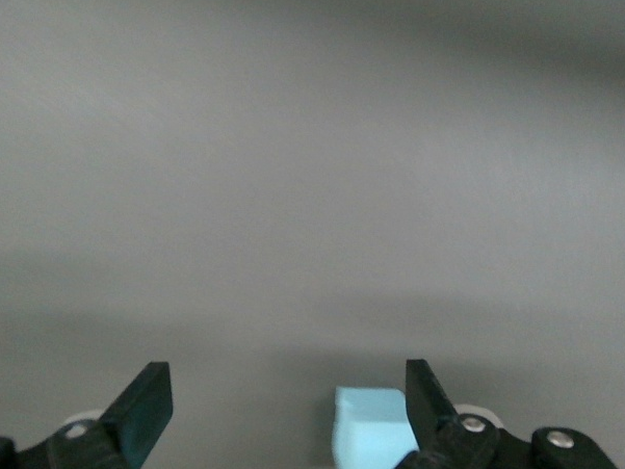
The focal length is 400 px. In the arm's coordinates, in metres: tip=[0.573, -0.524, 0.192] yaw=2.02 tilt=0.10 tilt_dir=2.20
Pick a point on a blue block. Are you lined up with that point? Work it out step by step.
Blue block: at (373, 431)
Spot straight below the gripper: (283, 288)
Error right in the picture ≈ 0.067 m
Error up in the picture ≈ -0.103 m
Picture right, in the arm's axes = (cos(yaw), sin(yaw)) = (cos(2.02), sin(2.02)) = (-0.434, 0.901)
Picture up, in the arm's axes = (-sin(yaw), cos(yaw)) = (-0.901, -0.434)
Move = error right × picture right + error up × picture up = 0.067 × (-0.434, 0.901) + (-0.103) × (-0.901, -0.434) = (0.064, 0.105) m
Goal = tip + move = (0.573, -0.524) + (0.064, 0.105) = (0.637, -0.419) m
Length of the move = √(0.064² + 0.105²) = 0.123 m
Lined up (within 0.02 m)? 0.123 ≥ 0.02, so no
